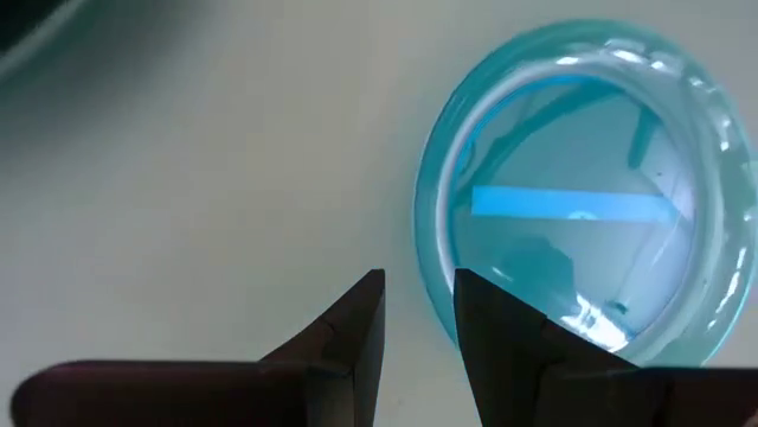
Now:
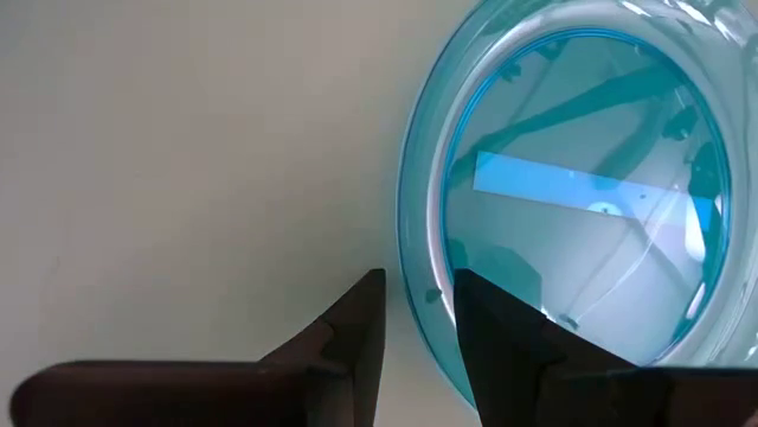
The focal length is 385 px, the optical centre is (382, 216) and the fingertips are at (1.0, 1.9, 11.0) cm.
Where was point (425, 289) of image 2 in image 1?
[438, 285]
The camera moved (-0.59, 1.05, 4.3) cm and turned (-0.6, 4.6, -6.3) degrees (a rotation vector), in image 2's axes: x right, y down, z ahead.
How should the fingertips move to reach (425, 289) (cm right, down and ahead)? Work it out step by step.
Same point in image 1: (438, 285)
Lens distortion: small
With the camera's turn undone = (438, 285) rotated by (0.6, -4.6, 6.3) degrees = (399, 284)
Parallax in x = 399 - 425 = -26 px
Pixels from centre = 399 - 382 = 17 px
Depth = (focal length · move right - pixels from centre · move ahead) / parallax = (385 · (-0.59) - 17 · 4.3) / (-26) = (-227.15 - 73.1) / (-26) = -300.25 / (-26) = 11.5 cm
Right of the camera = (x - centre x) · depth / focal length = (425 - 382) · 11.5 / 385 = 1.3 cm
Down from the camera = (y - centre y) · depth / focal length = (289 - 216) · 11.5 / 385 = 2.2 cm
From the fingertips = (right, down, depth) - fingertips = (1.3, 2.2, 11.5) - (1.0, 1.9, 11.0) = (0.3, 0.3, 0.5) cm
Between the fingers? yes
